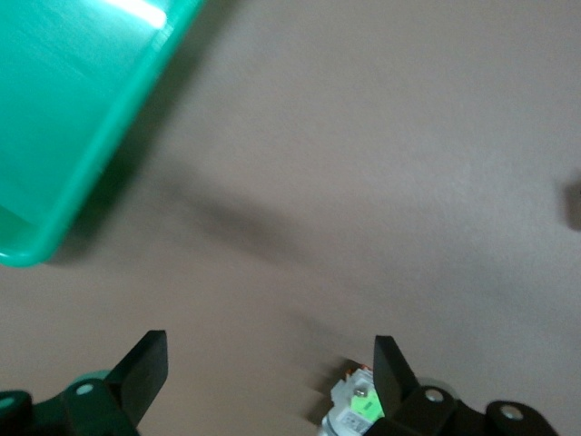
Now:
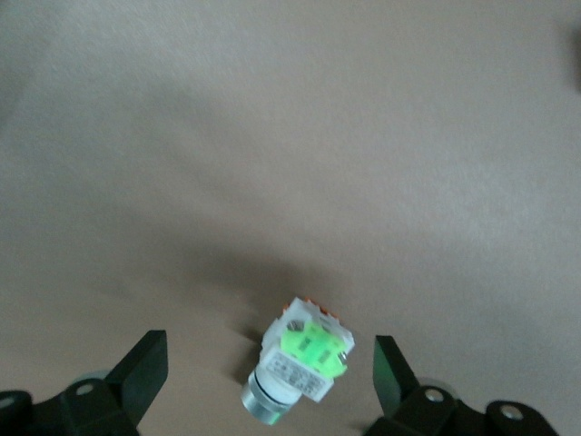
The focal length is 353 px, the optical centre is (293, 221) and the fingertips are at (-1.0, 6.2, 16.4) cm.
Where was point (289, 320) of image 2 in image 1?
[355, 387]
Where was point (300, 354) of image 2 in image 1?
[364, 412]
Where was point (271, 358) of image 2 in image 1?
[344, 415]
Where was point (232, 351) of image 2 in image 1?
[306, 399]
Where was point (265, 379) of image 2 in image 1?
[338, 427]
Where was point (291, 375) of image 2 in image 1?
[358, 426]
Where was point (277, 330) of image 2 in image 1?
[345, 391]
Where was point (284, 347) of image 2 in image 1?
[353, 407]
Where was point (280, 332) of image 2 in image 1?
[349, 395]
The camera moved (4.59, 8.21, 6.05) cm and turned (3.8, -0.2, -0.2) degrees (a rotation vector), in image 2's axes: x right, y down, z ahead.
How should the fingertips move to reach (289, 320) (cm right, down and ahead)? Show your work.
In image 1: (355, 387)
Lens distortion: small
Corrected for the turn = (355, 387) rotated by (-3.8, 0.2, 0.2) degrees = (358, 417)
Parallax in y = 417 − 320 = 97 px
Pixels from centre = 417 − 221 = 196 px
Depth = (focal length × move down − pixels from centre × move ahead) ÷ parallax = (353 × 8.21 − 196 × 6.05) ÷ 97 = (2898.13 − 1185.8) ÷ 97 = 1712.33 ÷ 97 = 17.7 cm
Right of the camera = (x − centre x) × depth ÷ focal length = (289 − 293) × 17.7 ÷ 353 = -0.2 cm
Down from the camera = (y − centre y) × depth ÷ focal length = (320 − 221) × 17.7 ÷ 353 = 5.0 cm
Offset = (right, down, depth) − fingertips = (-0.2, 5.0, 17.7) − (-1.0, 6.2, 16.4) = (0.8, -1.2, 1.3) cm
Would the fingertips close on that exact spot? maybe
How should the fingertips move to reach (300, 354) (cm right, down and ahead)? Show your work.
In image 1: (364, 412)
Lens distortion: small
Corrected for the turn = (364, 412) rotated by (-3.8, 0.2, 0.2) degrees = (367, 444)
Parallax in y = 444 − 354 = 90 px
Pixels from centre = 444 − 221 = 223 px
Depth = (focal length × move down − pixels from centre × move ahead) ÷ parallax = (353 × 8.21 − 223 × 6.05) ÷ 90 = (2898.13 − 1349.15) ÷ 90 = 1548.98 ÷ 90 = 17.2 cm
Right of the camera = (x − centre x) × depth ÷ focal length = (300 − 293) × 17.2 ÷ 353 = 0.3 cm
Down from the camera = (y − centre y) × depth ÷ focal length = (354 − 221) × 17.2 ÷ 353 = 6.5 cm
Offset = (right, down, depth) − fingertips = (0.3, 6.5, 17.2) − (-1.0, 6.2, 16.4) = (1.3, 0.3, 0.8) cm
Would the fingertips close on that exact spot? maybe
